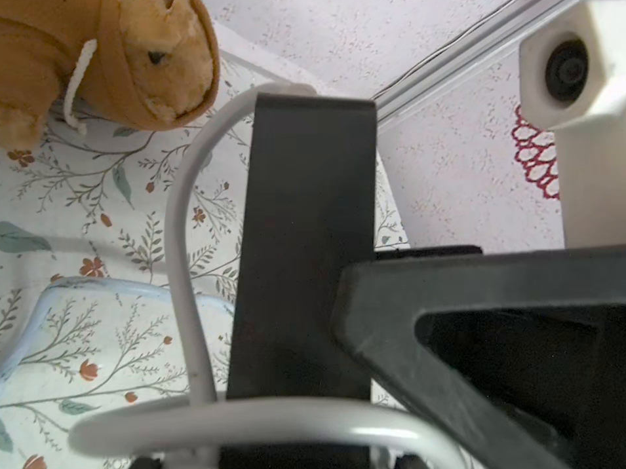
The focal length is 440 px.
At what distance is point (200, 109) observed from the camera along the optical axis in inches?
12.73

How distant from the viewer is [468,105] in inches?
26.95

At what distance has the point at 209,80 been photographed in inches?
12.71

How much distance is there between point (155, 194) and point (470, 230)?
0.50m

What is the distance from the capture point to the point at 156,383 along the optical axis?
0.911ft

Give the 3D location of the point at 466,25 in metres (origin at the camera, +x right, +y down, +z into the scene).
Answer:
(0.215, -0.279, 0.638)

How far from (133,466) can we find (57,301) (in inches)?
7.82

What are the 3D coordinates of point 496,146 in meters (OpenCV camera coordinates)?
(0.265, -0.122, 0.661)

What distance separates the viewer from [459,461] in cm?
8.5

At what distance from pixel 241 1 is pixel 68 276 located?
1.150ft

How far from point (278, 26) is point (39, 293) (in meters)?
0.41

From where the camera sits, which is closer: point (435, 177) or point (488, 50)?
point (488, 50)

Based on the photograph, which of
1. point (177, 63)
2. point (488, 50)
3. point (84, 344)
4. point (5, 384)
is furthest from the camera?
point (488, 50)

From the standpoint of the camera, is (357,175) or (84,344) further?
(84,344)

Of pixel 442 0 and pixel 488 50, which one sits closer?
pixel 442 0

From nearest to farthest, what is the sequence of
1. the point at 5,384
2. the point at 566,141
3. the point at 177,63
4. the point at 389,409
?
the point at 389,409 → the point at 566,141 → the point at 5,384 → the point at 177,63

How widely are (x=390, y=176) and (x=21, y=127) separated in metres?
0.59

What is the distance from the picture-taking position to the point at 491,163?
665 mm

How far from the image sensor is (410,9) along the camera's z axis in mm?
578

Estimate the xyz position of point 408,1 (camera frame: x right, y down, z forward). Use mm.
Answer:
(118, -278, 564)

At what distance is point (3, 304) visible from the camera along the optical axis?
0.23 meters

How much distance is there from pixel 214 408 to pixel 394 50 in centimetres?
64.8

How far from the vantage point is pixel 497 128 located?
65.9cm
